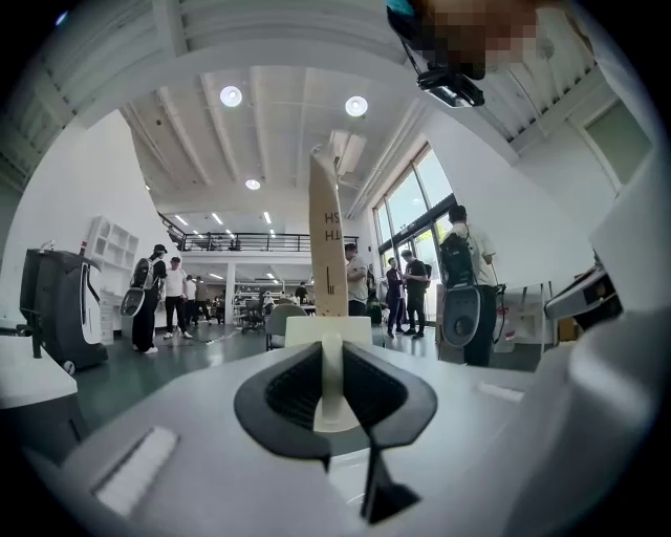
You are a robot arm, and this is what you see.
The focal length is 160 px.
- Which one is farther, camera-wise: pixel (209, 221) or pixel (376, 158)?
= pixel (209, 221)
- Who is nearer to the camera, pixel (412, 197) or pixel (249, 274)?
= pixel (412, 197)
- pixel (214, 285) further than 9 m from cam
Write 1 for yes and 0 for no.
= 0
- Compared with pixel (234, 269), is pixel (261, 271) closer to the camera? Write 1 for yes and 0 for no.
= 0
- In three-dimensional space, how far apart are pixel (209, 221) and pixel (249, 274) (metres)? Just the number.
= 3.75
